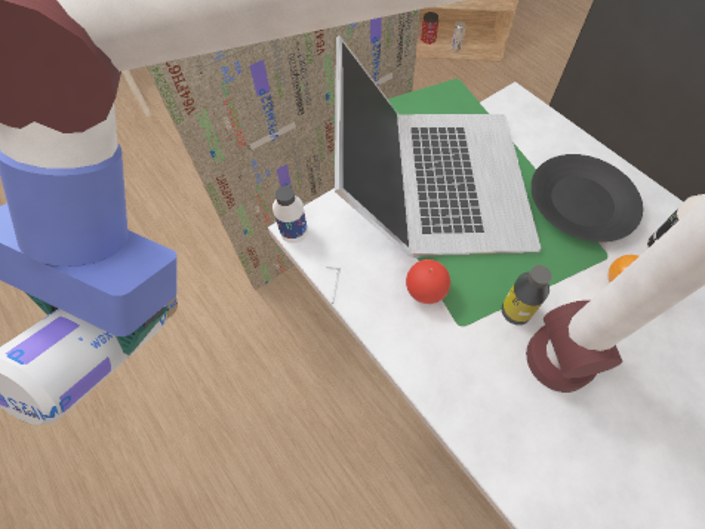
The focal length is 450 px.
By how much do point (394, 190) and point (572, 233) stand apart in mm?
326

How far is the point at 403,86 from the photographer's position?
133.8 centimetres

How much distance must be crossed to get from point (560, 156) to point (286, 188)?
54.3cm

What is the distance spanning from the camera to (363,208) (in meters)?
0.670

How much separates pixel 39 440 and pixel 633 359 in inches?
62.30

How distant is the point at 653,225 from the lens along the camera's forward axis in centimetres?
80.4

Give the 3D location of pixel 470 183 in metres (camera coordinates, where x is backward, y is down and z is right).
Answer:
(-0.850, -0.156, 0.226)

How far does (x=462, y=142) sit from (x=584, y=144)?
0.262 m

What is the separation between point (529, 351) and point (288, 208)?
437 millimetres

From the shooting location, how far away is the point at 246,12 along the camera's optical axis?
0.207 metres

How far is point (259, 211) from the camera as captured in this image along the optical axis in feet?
4.410

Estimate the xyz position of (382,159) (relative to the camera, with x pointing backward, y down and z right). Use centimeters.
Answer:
(-79.2, -18.5, 5.4)

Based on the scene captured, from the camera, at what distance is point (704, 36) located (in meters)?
0.854

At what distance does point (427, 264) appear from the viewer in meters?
0.705

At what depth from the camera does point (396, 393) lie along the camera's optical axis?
144.6 centimetres

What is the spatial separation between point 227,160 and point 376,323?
24.86 inches

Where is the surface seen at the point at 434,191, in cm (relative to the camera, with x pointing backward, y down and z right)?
(-84.2, -13.7, 15.5)

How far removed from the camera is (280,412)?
4.703ft
